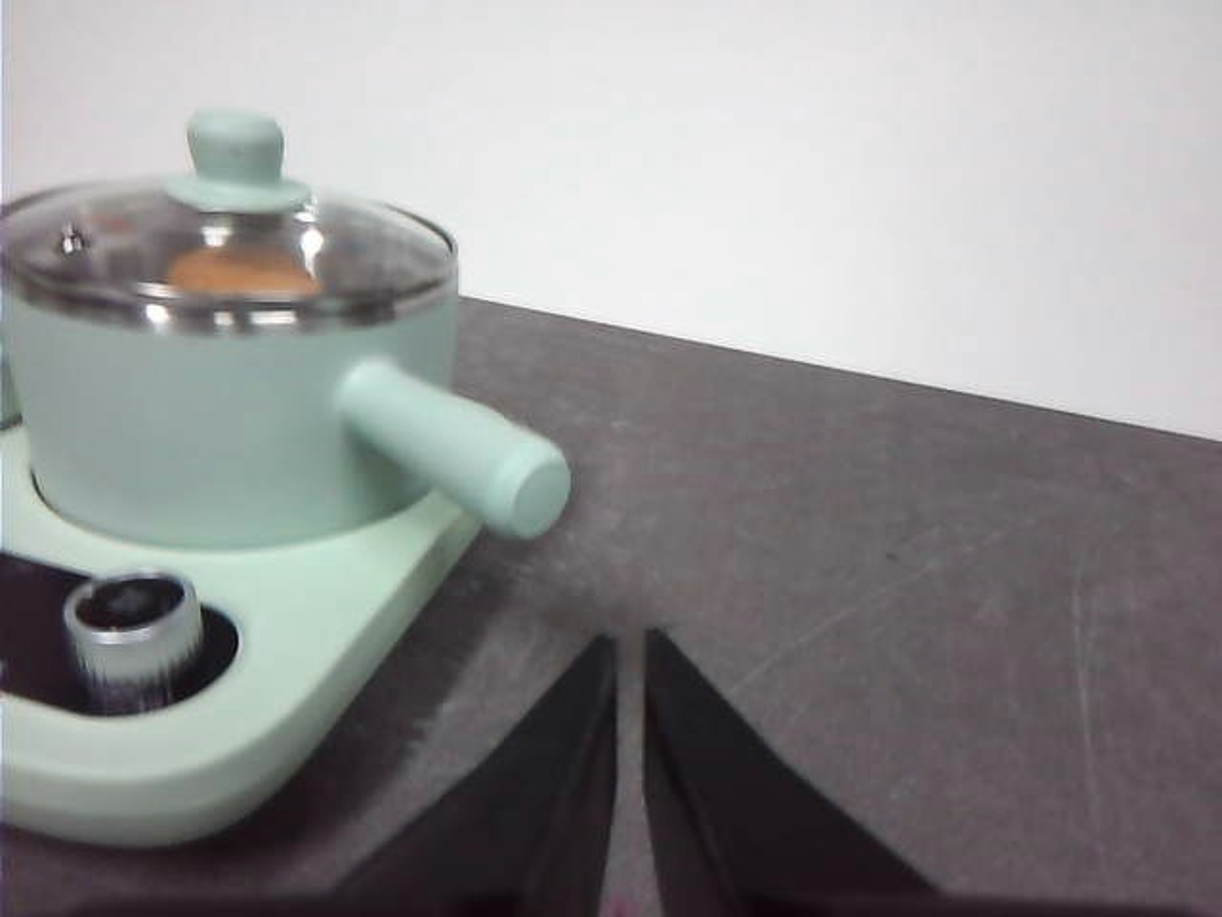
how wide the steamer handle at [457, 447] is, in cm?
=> Width-wise, the steamer handle at [457, 447] comes in at 3.0 cm.
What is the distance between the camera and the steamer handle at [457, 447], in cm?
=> The z-distance from the camera to the steamer handle at [457, 447] is 25.7 cm.
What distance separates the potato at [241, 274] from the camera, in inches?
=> The camera sees the potato at [241, 274] at a depth of 10.7 in.
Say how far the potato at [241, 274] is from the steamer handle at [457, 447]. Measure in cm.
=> From the potato at [241, 274] to the steamer handle at [457, 447] it is 9.0 cm.
